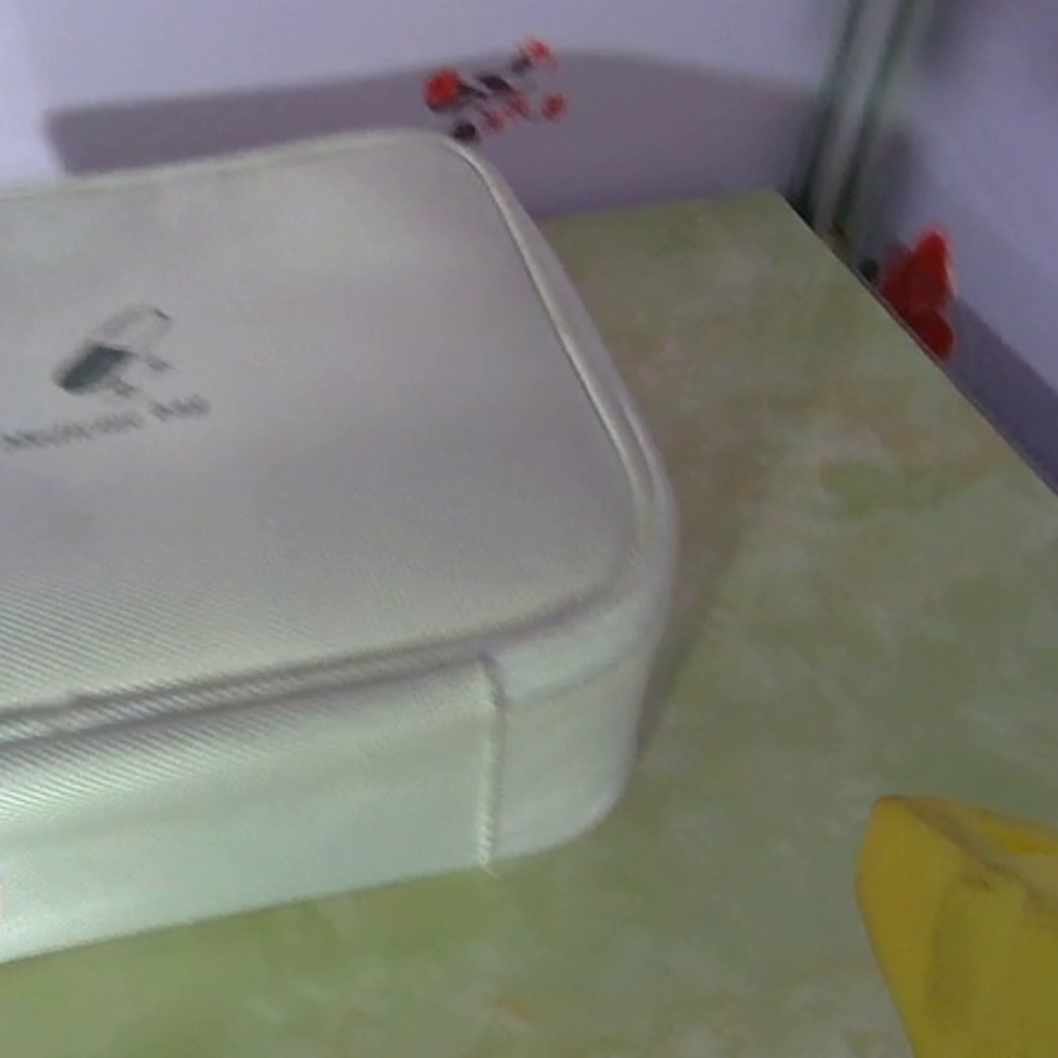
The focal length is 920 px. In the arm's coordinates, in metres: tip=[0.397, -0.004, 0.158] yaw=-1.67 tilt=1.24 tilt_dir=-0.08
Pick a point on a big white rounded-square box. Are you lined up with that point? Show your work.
Big white rounded-square box: pixel (144, 471)
Spot straight below the gripper: (444, 1024)
Offset right in the picture ~ -0.066 m
Offset up in the picture ~ 0.117 m
Picture right, in the arm's axes = (cos(yaw), sin(yaw)) = (cos(-1.67), sin(-1.67)) = (-0.099, -0.995)
Picture up, in the arm's axes = (-sin(yaw), cos(yaw)) = (0.995, -0.099)
Move = offset right * picture right + offset up * picture up = -0.066 * (-0.099, -0.995) + 0.117 * (0.995, -0.099) = (0.123, 0.054) m
Target = tip + move = (0.397, -0.004) + (0.123, 0.054) = (0.520, 0.050) m
Distance to move = sqrt(0.123**2 + 0.054**2) = 0.134 m
Lined up (within 0.02 m)? 0.134 >= 0.02, so no
